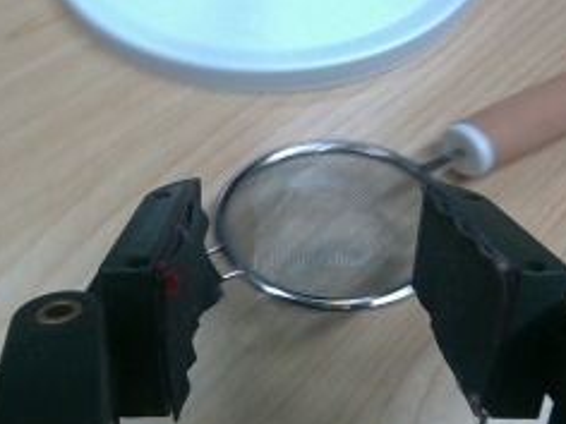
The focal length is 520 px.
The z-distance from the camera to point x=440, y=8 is 0.22 meters.
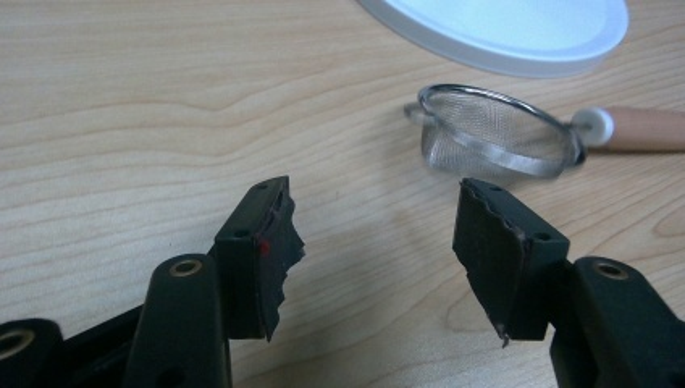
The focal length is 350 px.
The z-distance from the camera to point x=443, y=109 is 0.16 meters.
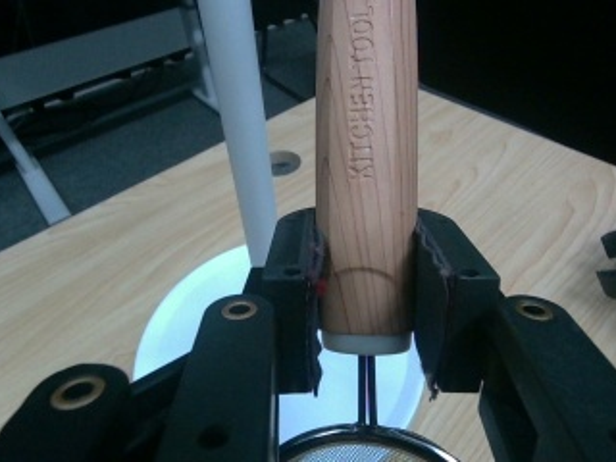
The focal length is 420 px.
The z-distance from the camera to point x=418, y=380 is 0.28 meters.
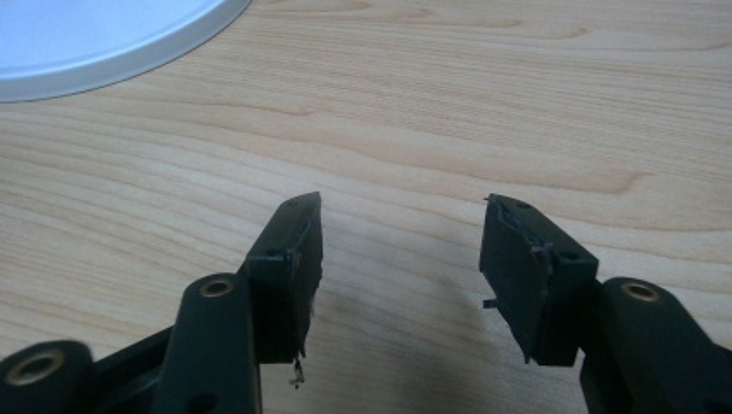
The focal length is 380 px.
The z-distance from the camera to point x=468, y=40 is 0.19 meters.
